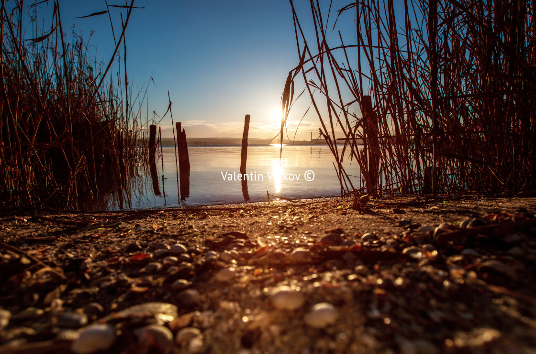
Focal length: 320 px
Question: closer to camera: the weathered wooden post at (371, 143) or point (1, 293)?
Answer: Point (1, 293)

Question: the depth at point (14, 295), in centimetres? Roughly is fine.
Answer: 181 centimetres

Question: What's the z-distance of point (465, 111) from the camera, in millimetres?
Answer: 3307 millimetres

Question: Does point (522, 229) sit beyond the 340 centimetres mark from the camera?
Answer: No

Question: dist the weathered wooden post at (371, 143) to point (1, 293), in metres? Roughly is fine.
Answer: 3.20 metres

